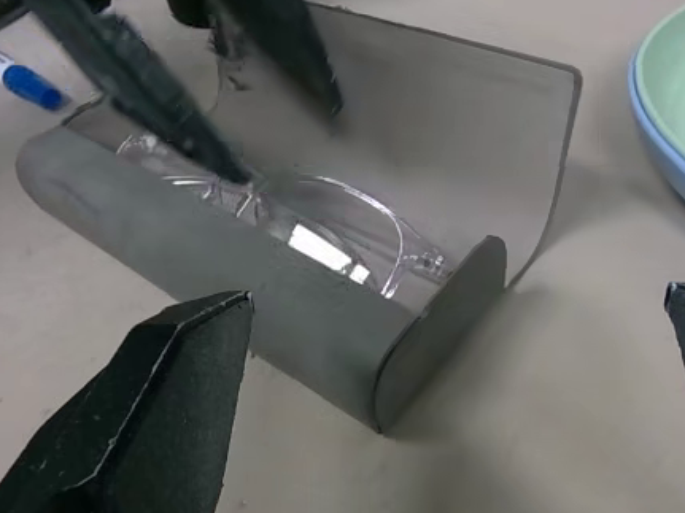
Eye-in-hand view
Query: depth of the spot at pixel <599, 401>
Result: 5.6 inches
Query: How far away from the viewer does the open case @ <363, 337> sit?
Result: 5.1 inches
Query: Determine whether the spot at pixel <320, 189> is positioned at a distance of less than 6 inches from the camera. (Y/N)
Result: N
Query: What's farther from the viewpoint: the spot at pixel <410, 246> or the spot at pixel <569, 455>?
Result: the spot at pixel <410, 246>
